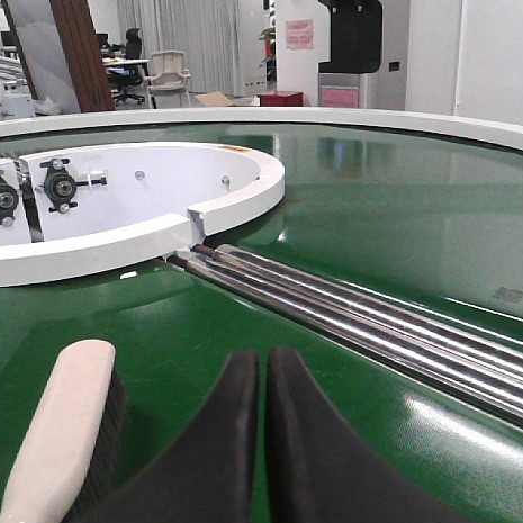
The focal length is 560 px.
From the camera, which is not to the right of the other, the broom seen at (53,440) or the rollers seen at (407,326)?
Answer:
The broom
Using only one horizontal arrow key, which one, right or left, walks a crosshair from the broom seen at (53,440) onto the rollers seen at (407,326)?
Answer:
Right
